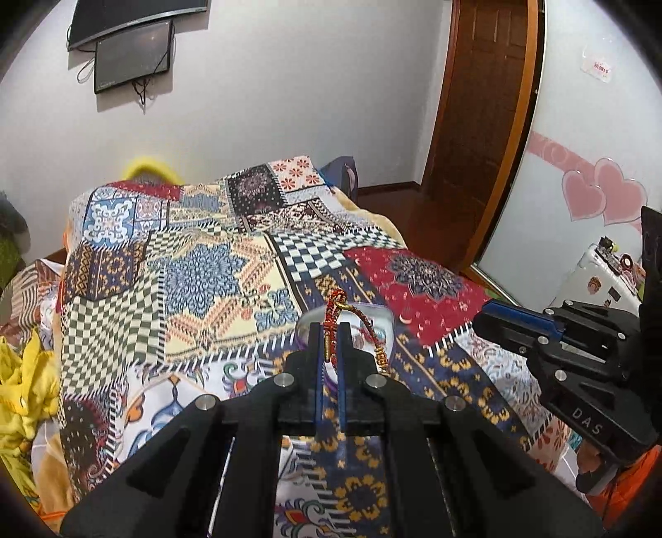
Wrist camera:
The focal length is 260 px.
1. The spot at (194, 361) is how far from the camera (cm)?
22cm
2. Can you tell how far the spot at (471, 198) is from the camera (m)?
1.65m
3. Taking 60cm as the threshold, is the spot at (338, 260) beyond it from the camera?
no
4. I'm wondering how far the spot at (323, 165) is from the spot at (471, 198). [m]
1.11m
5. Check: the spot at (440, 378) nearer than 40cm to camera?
yes
